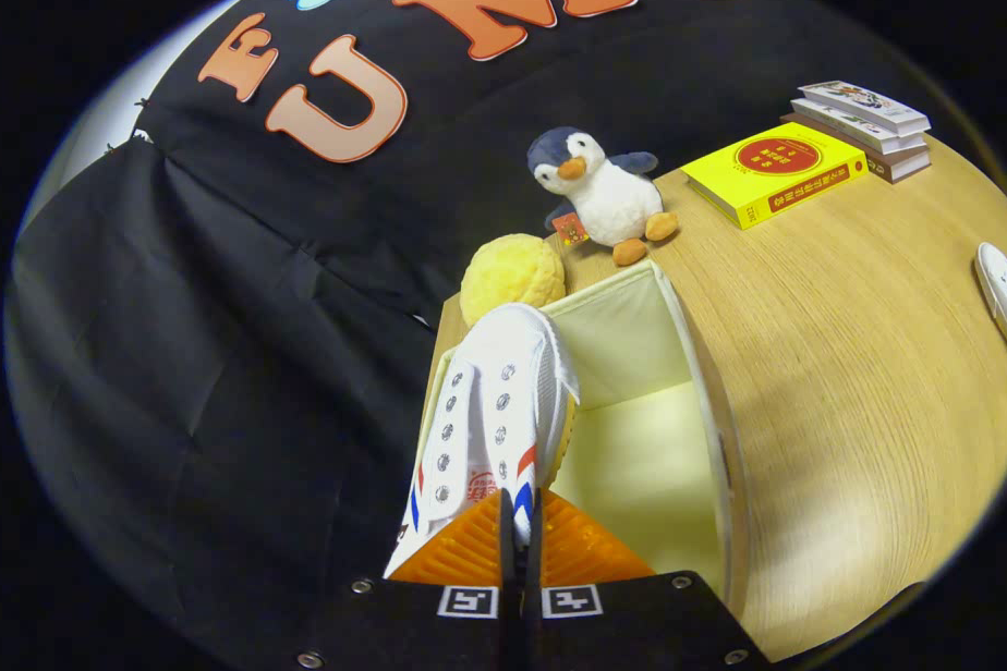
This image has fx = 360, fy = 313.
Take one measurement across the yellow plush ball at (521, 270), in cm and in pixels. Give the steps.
True size ≈ 14.2 cm
Edge pixels: (461, 288), (560, 260)
Size in pixels = √((560 − 461)² + (288 − 260)²) = 103 px
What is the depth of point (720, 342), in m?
0.31
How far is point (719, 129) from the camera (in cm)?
48.5
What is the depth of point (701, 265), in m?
0.38
